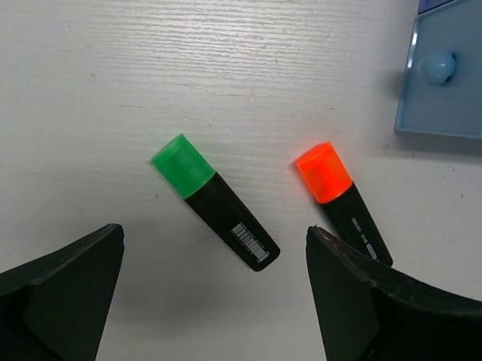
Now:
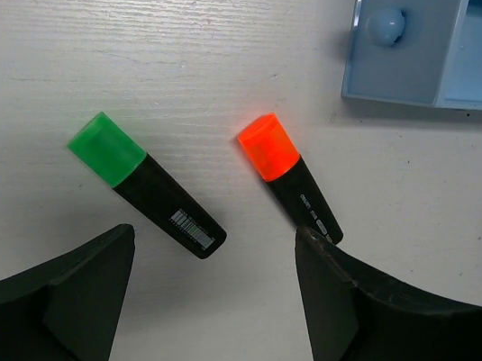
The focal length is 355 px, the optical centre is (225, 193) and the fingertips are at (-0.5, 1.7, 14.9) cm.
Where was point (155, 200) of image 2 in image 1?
[219, 213]
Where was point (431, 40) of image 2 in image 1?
[480, 79]
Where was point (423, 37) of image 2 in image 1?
[472, 76]
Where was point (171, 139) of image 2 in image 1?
[237, 161]
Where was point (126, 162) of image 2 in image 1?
[197, 178]
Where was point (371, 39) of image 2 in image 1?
[423, 78]
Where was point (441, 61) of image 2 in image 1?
out of view
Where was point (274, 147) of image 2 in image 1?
[328, 172]
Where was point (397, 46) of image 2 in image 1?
[448, 85]
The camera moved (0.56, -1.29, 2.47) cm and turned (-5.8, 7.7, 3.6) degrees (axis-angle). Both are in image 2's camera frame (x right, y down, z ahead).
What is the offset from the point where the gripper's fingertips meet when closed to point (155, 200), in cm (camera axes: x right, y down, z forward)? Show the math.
Match in image 1: (219, 213)
Lens distortion: small
Without the rotation = (219, 213) rotated by (5.8, -7.7, -3.6) degrees = (171, 179)
Shift in y = 179 - 200 = -21 px
Pixels from centre = 179 - 193 = -14 px
Depth = (focal length · move down - pixels from centre · move ahead) / shift = (355 · (-1.29) - (-14) · 2.47) / (-21) = (-457.95 - (-34.58)) / (-21) = -423.37 / (-21) = 20.2 cm
Right of the camera = (x - centre x) · depth / focal length = (155 - 225) · 20.2 / 355 = -4.0 cm
Down from the camera = (y - centre y) · depth / focal length = (200 - 193) · 20.2 / 355 = 0.4 cm
Offset = (right, down, depth) - fingertips = (-4.0, 0.4, 20.2) - (-0.5, 1.7, 14.9) = (-3.5, -1.3, 5.3) cm
Between the fingers? no
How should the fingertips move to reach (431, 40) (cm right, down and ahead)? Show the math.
Match in image 1: (480, 79)
Lens distortion: small
Without the rotation = (480, 79) rotated by (5.8, -7.7, -3.6) degrees = (414, 35)
Shift in x = 414 - 431 = -17 px
Pixels from centre = 414 - 225 = 189 px
Depth = (focal length · move right - pixels from centre · move ahead) / shift = (355 · 0.56 - 189 · 2.47) / (-17) = (198.8 - 466.83) / (-17) = -268.03 / (-17) = 15.8 cm
Right of the camera ≈ 9.3 cm
Down from the camera ≈ -6.9 cm
Offset = (right, down, depth) - fingertips = (9.3, -6.9, 15.8) - (-0.5, 1.7, 14.9) = (9.8, -8.6, 0.9) cm
Between the fingers? no
